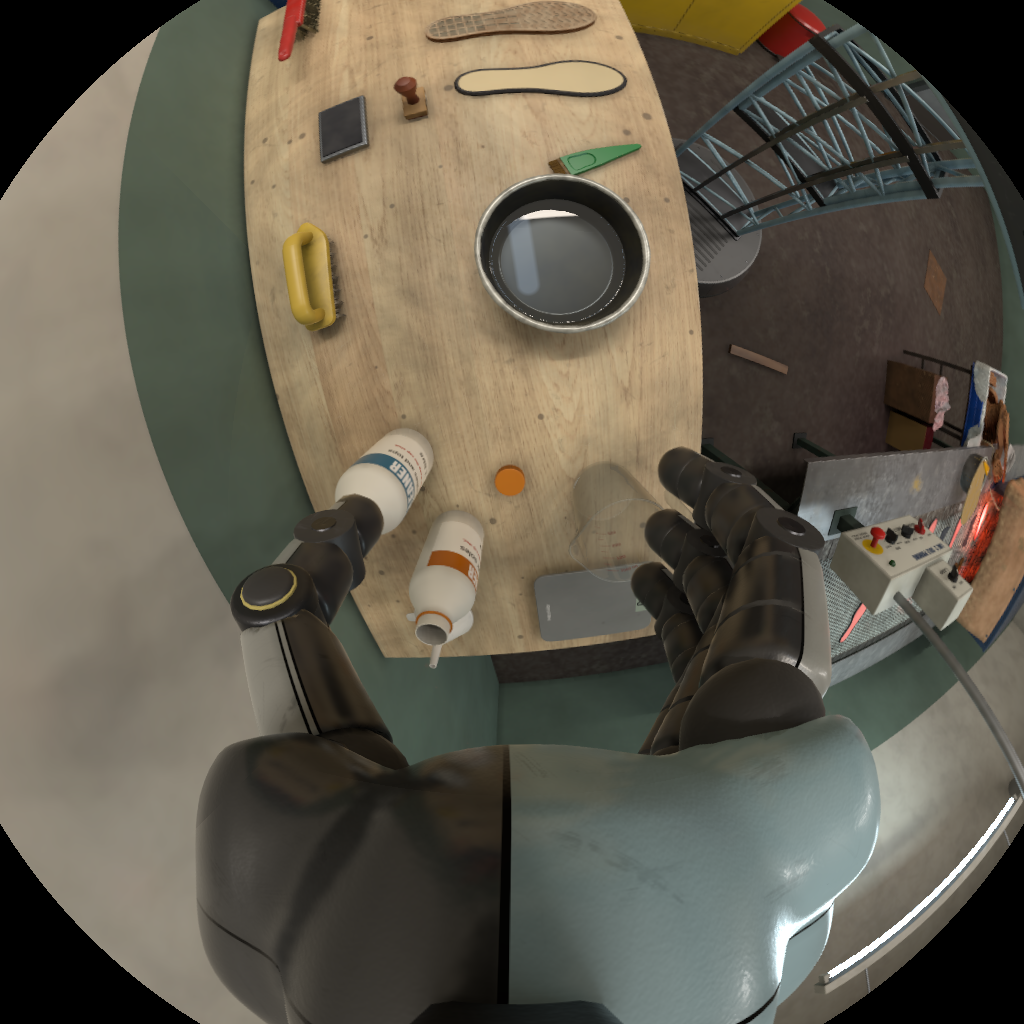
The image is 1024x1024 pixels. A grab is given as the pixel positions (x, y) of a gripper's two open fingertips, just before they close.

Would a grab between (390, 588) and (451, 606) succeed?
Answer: No

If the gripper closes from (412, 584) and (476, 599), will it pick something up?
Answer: No

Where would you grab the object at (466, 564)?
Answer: [[408, 603], [466, 618]]

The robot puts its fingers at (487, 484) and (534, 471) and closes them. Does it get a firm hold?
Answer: Yes

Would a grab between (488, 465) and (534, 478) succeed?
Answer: Yes

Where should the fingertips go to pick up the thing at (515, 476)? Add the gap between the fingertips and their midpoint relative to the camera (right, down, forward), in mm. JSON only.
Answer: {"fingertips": [[488, 477], [532, 478]], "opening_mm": 65, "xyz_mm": [-2, -50, 529]}

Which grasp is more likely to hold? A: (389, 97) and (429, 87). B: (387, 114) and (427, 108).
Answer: A

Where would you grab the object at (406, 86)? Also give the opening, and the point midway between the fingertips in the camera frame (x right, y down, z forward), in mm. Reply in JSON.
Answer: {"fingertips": [[391, 97], [428, 88]], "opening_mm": 50, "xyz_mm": [-133, -543, 220]}

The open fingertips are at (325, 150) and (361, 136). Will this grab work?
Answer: No

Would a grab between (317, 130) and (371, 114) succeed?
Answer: Yes

